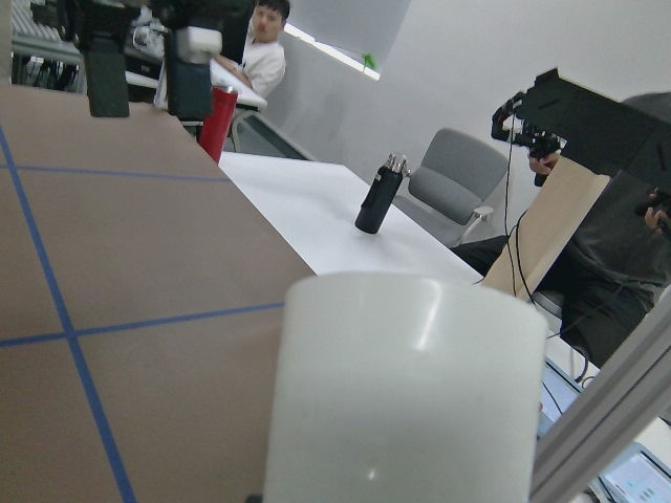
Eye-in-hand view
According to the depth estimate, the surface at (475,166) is 261.2 centimeters from the camera.
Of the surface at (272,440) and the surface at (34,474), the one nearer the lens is the surface at (272,440).
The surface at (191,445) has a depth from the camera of 47.9 centimeters.
